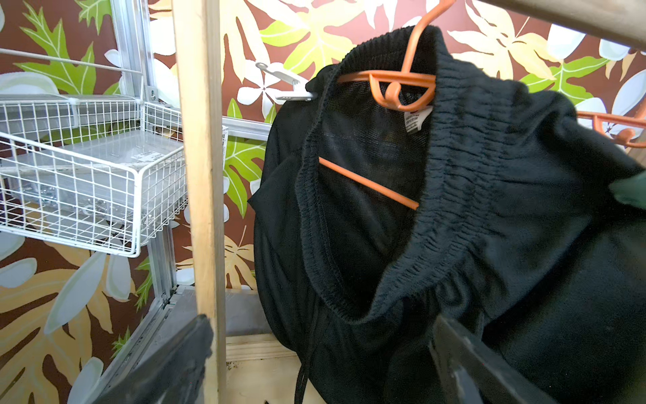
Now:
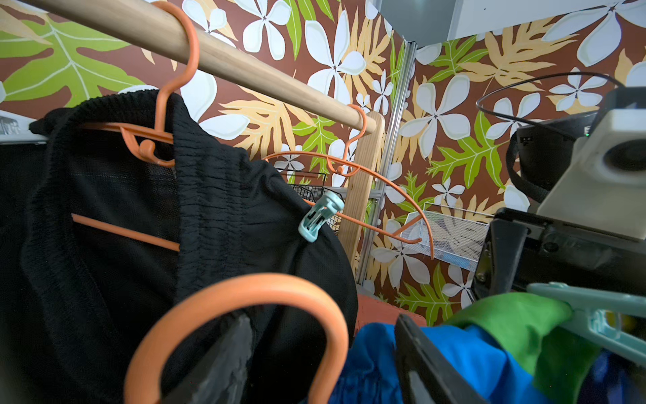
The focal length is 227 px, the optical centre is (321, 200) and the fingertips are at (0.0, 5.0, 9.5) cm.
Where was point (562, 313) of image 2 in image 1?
out of view
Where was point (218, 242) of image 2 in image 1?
[463, 195]
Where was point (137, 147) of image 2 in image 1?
[381, 93]
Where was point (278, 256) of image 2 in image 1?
[545, 232]
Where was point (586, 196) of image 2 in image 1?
out of view
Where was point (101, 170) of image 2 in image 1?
[342, 126]
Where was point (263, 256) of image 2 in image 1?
[518, 226]
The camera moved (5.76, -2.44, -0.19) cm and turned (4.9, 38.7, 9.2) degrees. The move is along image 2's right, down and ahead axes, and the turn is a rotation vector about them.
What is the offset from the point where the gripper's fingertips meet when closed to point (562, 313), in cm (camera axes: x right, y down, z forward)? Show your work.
Match in image 1: out of view, so can't triangulate
Depth ≈ 11.8 cm
Right of the camera ≈ 12.6 cm
Down from the camera ≈ 5.6 cm
From the fingertips = (right, down, depth) − fingertips = (12.6, 5.6, 11.8) − (0.0, 5.0, 9.5) = (12.6, 0.6, 2.3) cm
Between the fingers? no
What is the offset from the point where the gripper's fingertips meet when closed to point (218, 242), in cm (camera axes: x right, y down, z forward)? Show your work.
Match in image 1: (463, 195)
Lens distortion: small
Corrected for the turn = (463, 195) rotated by (-4.9, -38.7, -9.2) degrees = (294, 207)
Shift in x = 294 − 218 = 76 px
Pixels from centre = 294 − 321 = -27 px
Depth = (focal length × move right − pixels from centre × move ahead) / shift = (227 × 5.76 − (-27) × (-0.19)) / 76 = (1307.52 − 5.13) / 76 = 1302.39 / 76 = 17.1 cm
Right of the camera ≈ -7.7 cm
Down from the camera ≈ 3.0 cm
From the fingertips = (right, down, depth) − fingertips = (-7.7, 3.0, 17.1) − (0.0, 5.0, 9.5) = (-7.7, -2.0, 7.6) cm
Between the fingers? no
